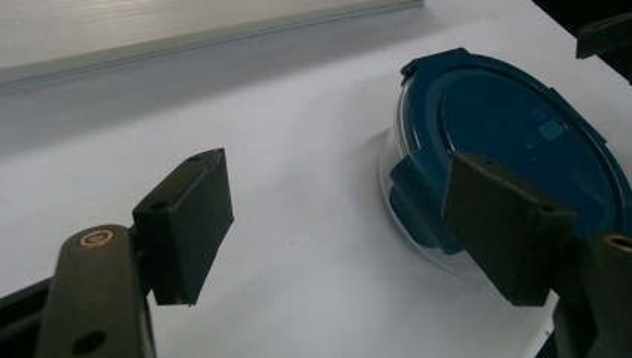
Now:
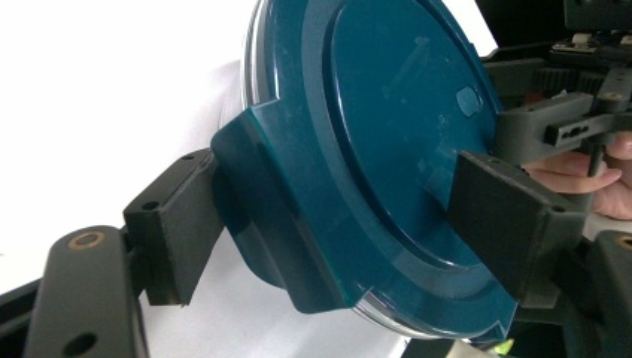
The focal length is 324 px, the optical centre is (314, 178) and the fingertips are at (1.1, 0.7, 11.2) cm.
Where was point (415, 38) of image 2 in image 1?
[498, 97]
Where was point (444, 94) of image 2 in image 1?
[528, 129]
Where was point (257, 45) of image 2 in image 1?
[403, 121]
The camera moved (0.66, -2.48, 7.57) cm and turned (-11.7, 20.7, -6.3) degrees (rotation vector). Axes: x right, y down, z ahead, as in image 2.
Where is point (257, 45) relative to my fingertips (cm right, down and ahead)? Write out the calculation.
In image 1: (403, 121)
Lens distortion: small
Corrected for the turn = (403, 121) rotated by (11.7, -20.7, 6.3) degrees = (295, 56)
Shift in x = 295 - 257 = 38 px
Pixels from centre = 295 - 314 = -19 px
Depth = (focal length × move right - pixels from centre × move ahead) / shift = (324 × 0.66 - (-19) × 7.57) / 38 = (213.84 - (-143.83)) / 38 = 357.67 / 38 = 9.4 cm
Right of the camera = (x - centre x) × depth / focal length = (257 - 314) × 9.4 / 324 = -1.7 cm
Down from the camera = (y - centre y) × depth / focal length = (45 - 178) × 9.4 / 324 = -3.9 cm
From the fingertips = (right, down, depth) - fingertips = (-1.7, -3.9, 9.4) - (1.1, 0.7, 11.2) = (-2.8, -4.6, -1.8) cm
Would closing now pinch that exact spot? no
